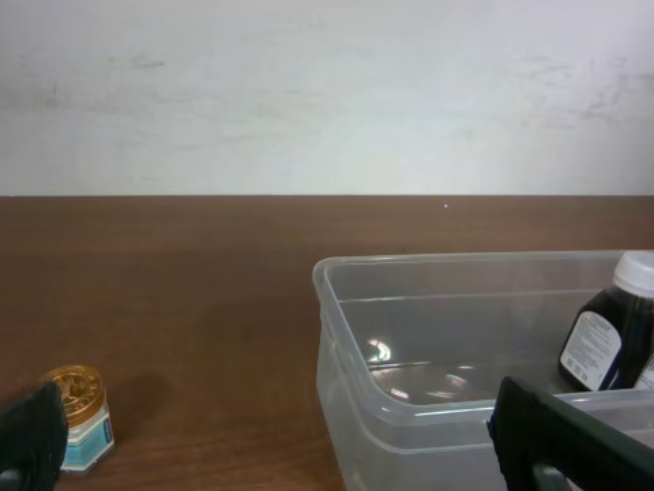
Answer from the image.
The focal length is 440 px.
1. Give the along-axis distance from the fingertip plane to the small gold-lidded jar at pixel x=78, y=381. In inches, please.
4.7
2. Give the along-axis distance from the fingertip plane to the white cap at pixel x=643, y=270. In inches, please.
7.1
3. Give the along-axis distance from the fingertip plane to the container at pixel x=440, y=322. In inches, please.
8.0
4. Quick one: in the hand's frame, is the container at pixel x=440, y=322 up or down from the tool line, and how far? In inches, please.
4.9 down
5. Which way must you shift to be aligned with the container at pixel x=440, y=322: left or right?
right
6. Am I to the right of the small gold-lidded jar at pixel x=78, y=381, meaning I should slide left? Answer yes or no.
Yes
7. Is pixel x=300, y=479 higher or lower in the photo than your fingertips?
Lower
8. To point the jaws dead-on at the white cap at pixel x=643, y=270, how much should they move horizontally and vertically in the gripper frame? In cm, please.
23.7 right and 6.9 down
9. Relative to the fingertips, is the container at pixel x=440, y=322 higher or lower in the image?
Higher
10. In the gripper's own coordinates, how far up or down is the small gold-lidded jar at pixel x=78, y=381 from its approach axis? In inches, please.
4.2 down
